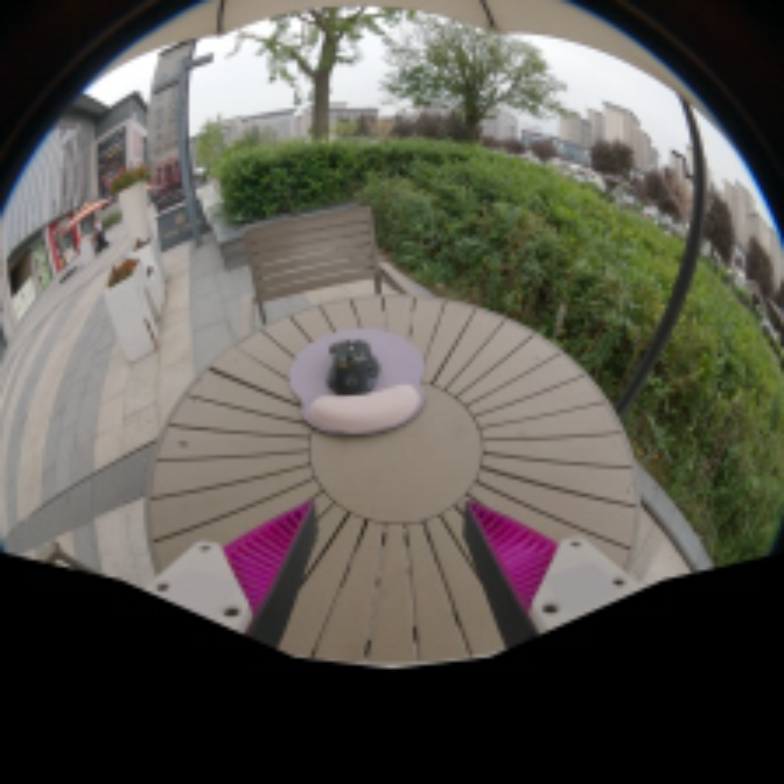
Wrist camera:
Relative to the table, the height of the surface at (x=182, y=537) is 0 centimetres.
